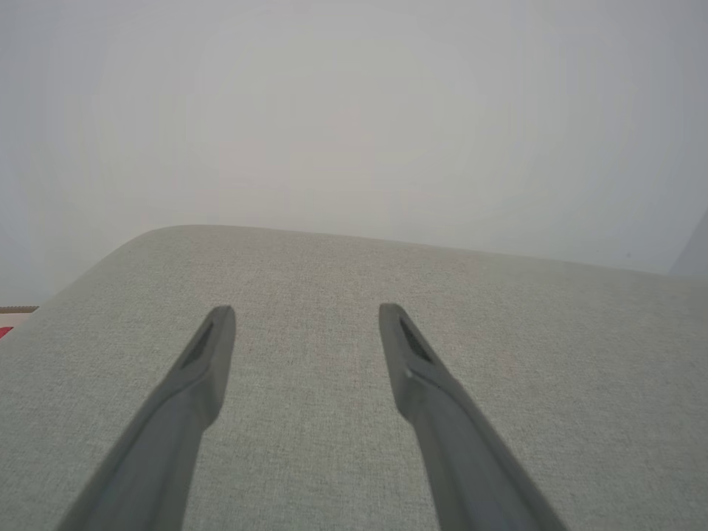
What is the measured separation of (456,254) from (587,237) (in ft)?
1.402

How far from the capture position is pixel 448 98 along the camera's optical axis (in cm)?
61.3

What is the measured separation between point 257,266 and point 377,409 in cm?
21.6

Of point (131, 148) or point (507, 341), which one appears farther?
point (131, 148)

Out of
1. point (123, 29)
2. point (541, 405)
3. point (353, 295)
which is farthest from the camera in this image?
point (123, 29)

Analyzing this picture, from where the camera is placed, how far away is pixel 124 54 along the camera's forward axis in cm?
55.9

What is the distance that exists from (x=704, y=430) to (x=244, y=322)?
35.9 centimetres

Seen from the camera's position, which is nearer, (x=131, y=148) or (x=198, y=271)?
(x=198, y=271)

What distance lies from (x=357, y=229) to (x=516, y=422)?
0.510 metres

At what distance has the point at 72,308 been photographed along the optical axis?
31.8 centimetres

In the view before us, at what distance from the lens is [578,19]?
55.5 centimetres

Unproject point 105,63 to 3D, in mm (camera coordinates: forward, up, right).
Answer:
(564, 349, -427)

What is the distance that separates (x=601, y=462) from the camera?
0.251 meters

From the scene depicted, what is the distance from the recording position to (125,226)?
0.724 metres

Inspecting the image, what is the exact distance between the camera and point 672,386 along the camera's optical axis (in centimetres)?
31.1

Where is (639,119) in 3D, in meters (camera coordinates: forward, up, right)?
(0.638, 0.244, 0.472)

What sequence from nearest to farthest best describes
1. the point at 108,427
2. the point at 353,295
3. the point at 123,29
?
the point at 108,427 → the point at 353,295 → the point at 123,29

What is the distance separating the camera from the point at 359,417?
0.838 ft

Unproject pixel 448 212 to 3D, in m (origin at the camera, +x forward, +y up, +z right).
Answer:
(0.717, 0.100, 0.176)

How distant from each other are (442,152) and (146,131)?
541 mm

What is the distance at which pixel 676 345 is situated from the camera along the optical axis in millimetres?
357

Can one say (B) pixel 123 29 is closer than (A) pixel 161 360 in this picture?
No

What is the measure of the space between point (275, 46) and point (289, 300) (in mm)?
447
